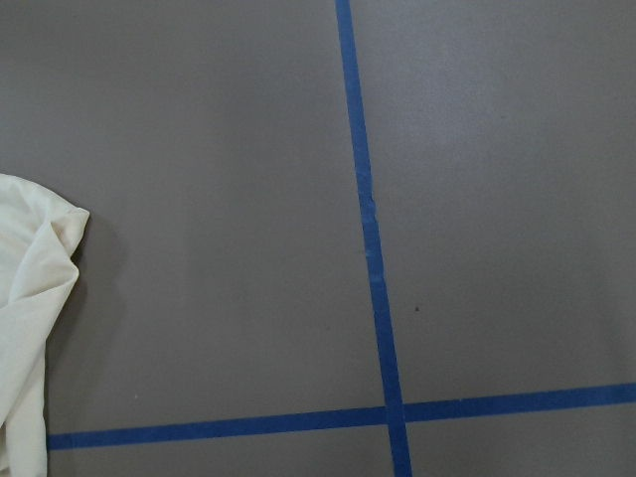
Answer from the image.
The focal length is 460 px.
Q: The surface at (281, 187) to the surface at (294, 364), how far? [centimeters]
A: 11.4 centimeters
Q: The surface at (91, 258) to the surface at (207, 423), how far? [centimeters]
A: 14.1 centimeters
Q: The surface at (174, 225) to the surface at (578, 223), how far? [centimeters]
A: 25.4 centimeters
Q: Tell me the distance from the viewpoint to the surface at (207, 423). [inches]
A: 11.2 inches
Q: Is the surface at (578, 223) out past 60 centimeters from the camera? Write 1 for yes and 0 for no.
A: 0
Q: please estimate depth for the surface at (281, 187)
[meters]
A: 0.305 meters
